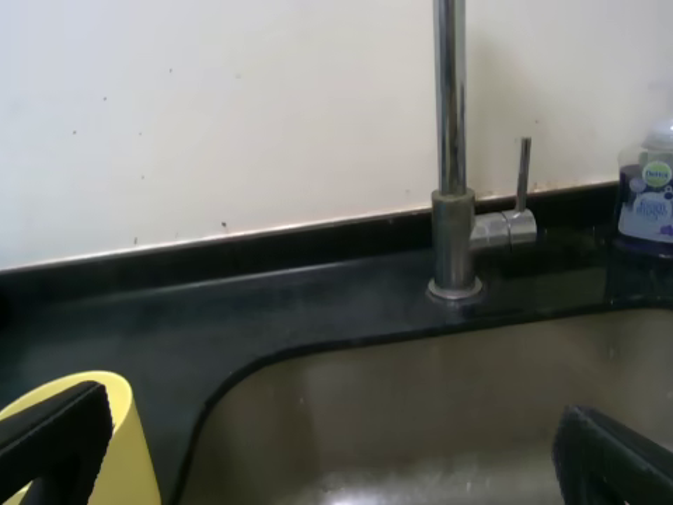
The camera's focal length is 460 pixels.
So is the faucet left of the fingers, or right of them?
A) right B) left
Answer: A
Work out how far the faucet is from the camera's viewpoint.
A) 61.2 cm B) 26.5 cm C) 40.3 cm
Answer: C
